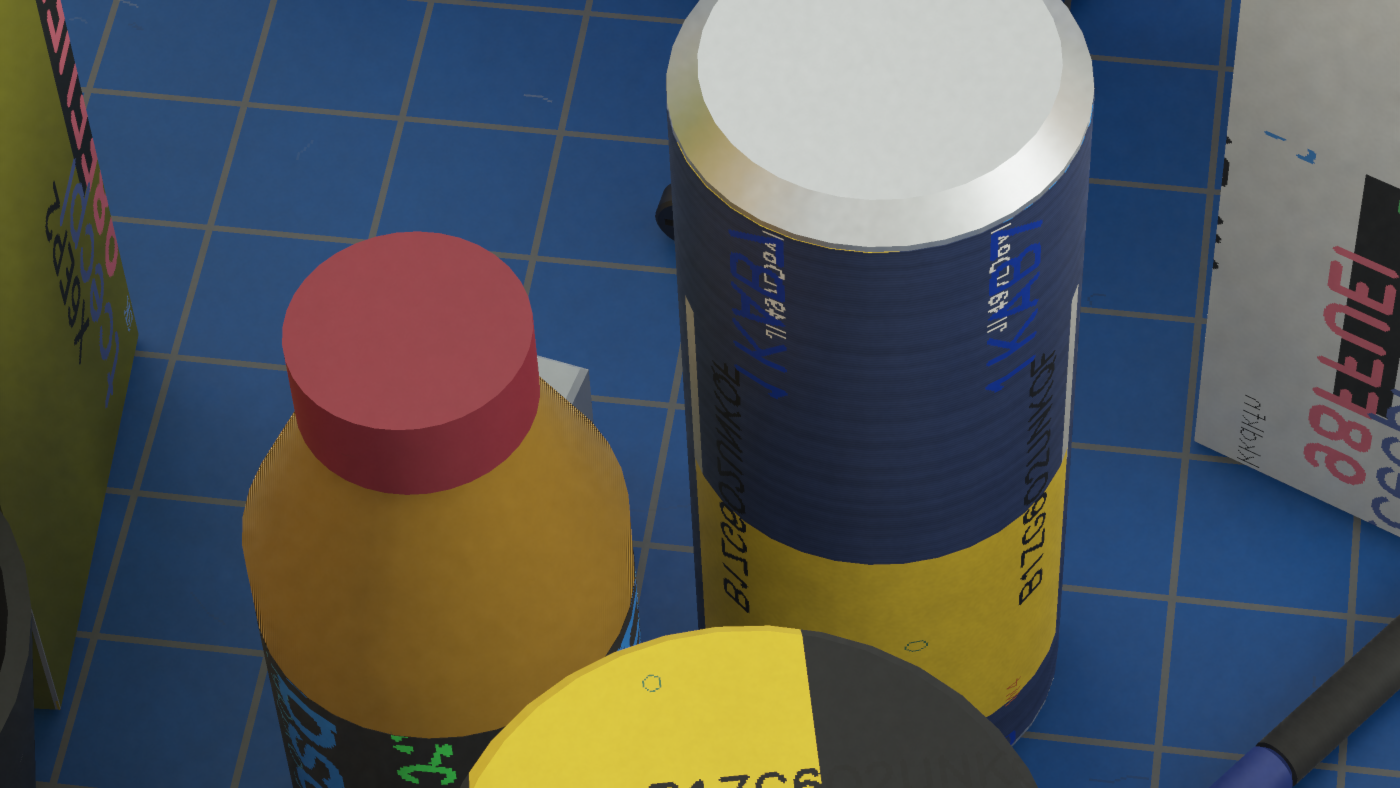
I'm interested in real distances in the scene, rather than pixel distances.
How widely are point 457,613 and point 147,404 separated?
15.7 cm

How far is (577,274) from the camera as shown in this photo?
2.151ft

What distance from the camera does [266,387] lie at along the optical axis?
0.644 metres

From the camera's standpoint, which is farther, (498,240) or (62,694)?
(498,240)

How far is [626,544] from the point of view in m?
0.515

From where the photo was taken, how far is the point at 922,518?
536mm

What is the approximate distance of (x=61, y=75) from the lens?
59.0 centimetres

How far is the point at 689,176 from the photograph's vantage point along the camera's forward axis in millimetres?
502

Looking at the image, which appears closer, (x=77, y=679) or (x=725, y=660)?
(x=725, y=660)

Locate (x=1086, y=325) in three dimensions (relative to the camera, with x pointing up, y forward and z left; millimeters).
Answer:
(11, 646, -61)

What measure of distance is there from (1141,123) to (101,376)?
176mm

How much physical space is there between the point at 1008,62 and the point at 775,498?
71 mm

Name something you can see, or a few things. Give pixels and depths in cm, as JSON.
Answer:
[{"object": "can", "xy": [884, 323], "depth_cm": 50.2}]

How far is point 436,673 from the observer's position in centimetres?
50.2

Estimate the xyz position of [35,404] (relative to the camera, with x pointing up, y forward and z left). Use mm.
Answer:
(-2, 584, 95)

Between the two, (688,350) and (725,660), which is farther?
(688,350)

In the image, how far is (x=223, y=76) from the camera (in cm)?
68.4
